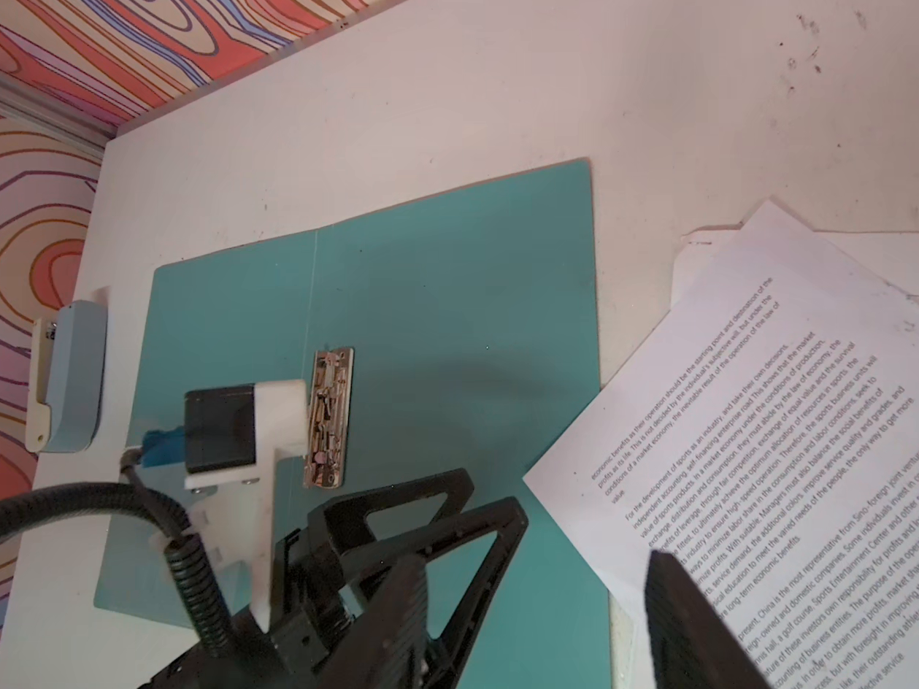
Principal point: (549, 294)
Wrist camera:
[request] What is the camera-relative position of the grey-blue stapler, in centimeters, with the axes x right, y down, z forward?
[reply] (-46.8, 8.2, 50.2)
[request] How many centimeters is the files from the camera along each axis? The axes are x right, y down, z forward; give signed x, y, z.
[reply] (16.8, 7.6, 23.4)
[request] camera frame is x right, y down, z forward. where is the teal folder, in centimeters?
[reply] (-6.0, -0.9, 36.5)
